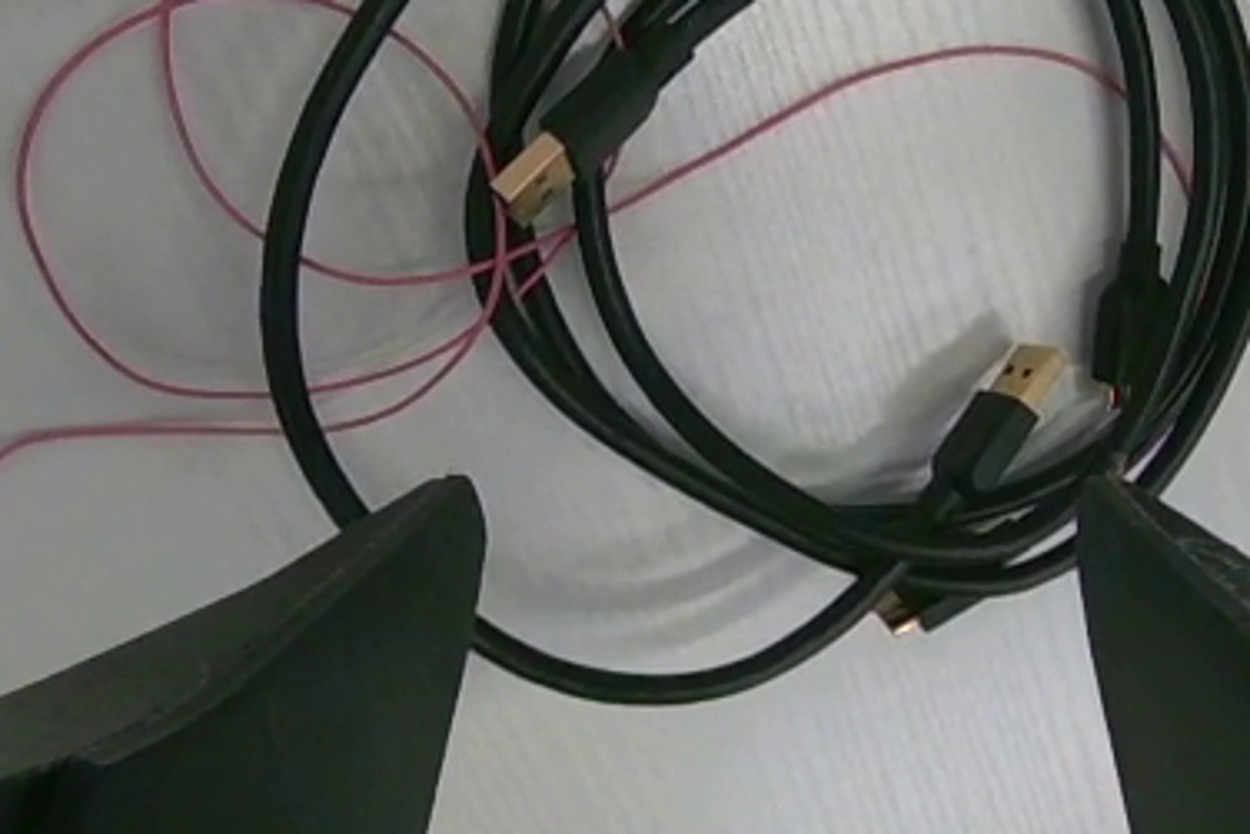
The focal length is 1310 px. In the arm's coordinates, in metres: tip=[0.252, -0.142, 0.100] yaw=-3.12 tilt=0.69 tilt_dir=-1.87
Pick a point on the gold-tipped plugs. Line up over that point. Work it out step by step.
Gold-tipped plugs: at (1038, 373)
Where the gripper would land: (665, 353)
Gap right in the picture ≈ 0.069 m
Gap up in the picture ≈ -0.008 m
Picture right, in the arm's axes = (cos(yaw), sin(yaw)) = (cos(-3.12), sin(-3.12)) = (-1.000, -0.022)
Picture up, in the arm's axes = (-sin(yaw), cos(yaw)) = (0.022, -1.000)
Move = gap right · picture right + gap up · picture up = 0.069 · (-1.000, -0.022) + (-0.008) · (0.022, -1.000) = (-0.069, 0.006) m
Target = tip + move = (0.252, -0.142) + (-0.069, 0.006) = (0.183, -0.136) m
Distance to move = √((-0.069)² + 0.006²) = 0.069 m
Lined up already (within 0.02 m)? 0.069 ≥ 0.02, so no
